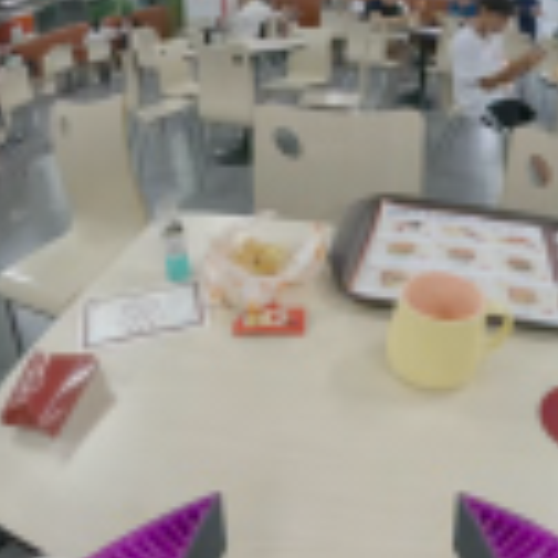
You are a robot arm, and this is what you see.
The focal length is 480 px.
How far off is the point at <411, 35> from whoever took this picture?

I'd say 422.8 cm.

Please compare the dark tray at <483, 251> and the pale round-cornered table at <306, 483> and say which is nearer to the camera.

Pretty sure it's the pale round-cornered table.

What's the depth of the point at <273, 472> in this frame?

40.1 cm from the camera.

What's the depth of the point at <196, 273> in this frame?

It's about 67.2 cm away.

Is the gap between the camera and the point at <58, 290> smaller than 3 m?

yes

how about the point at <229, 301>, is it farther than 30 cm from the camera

yes

